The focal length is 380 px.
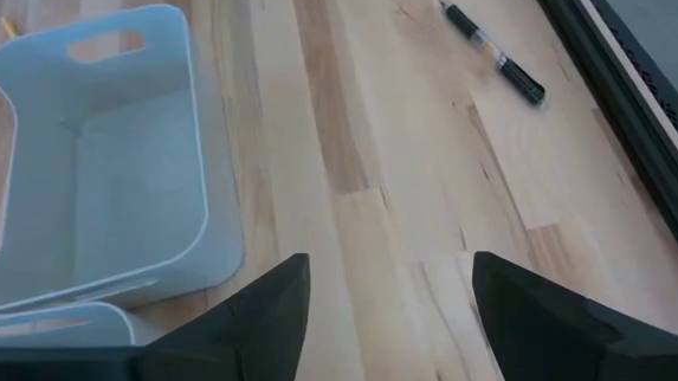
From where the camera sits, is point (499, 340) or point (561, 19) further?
point (561, 19)

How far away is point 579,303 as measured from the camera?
0.229ft

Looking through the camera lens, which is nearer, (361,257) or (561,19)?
(361,257)

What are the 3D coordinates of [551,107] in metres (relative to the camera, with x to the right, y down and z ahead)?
(0.174, -0.068, 0.306)

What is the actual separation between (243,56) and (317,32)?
7.3 cm

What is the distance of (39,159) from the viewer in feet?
0.941

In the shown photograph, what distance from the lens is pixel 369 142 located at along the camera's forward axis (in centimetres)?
31.0

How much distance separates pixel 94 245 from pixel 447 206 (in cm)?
26.7

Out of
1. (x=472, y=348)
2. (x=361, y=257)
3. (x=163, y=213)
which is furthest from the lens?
(x=163, y=213)

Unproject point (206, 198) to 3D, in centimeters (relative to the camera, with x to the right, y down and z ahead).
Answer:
(-7.1, 0.4, 20.9)

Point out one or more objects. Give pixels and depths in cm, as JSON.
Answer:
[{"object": "pen", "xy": [499, 57], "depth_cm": 32.9}]

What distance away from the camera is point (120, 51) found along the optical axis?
0.385 meters

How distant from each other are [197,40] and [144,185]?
0.513 ft

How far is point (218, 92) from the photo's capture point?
1.109ft

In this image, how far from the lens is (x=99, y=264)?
0.938ft

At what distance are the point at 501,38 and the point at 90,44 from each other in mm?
395

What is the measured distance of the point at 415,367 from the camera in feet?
0.780

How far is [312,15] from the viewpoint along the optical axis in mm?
377
